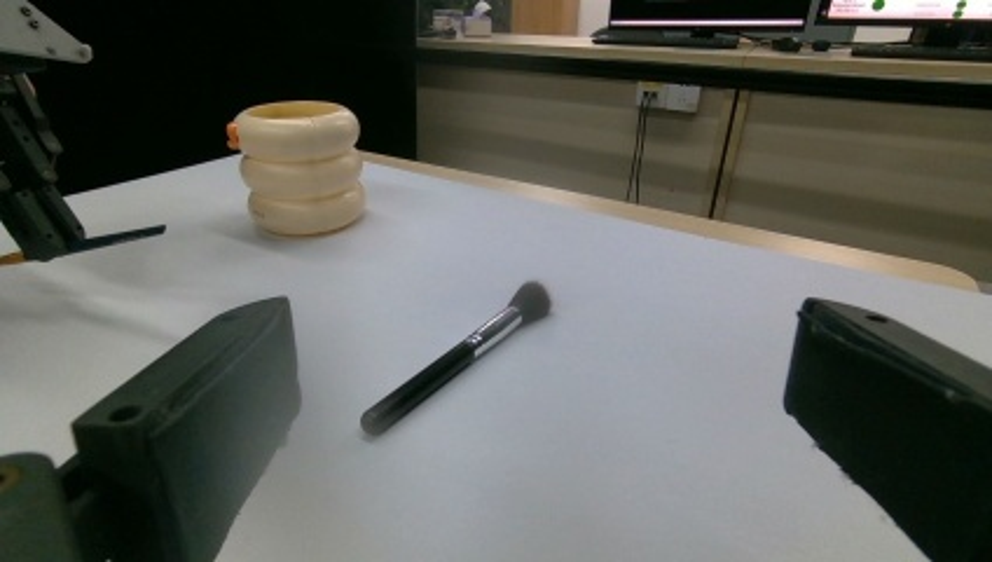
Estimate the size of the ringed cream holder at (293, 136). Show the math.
Actual span ~ 9.6 cm
Edge pixels: (242, 172), (361, 163)
Apparent span = sqrt((361 - 242)**2 + (172 - 163)**2) = 119 px
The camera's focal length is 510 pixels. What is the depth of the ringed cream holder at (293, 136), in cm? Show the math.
Distance from the camera = focal length * actual span / apparent span = 510 * 9.6 / 119 = 41.1 cm
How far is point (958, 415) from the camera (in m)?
0.06
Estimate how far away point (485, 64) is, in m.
1.28
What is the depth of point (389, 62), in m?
1.41
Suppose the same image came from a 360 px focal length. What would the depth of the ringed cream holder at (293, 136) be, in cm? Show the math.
Distance from the camera = focal length * actual span / apparent span = 360 * 9.6 / 119 = 29.0 cm
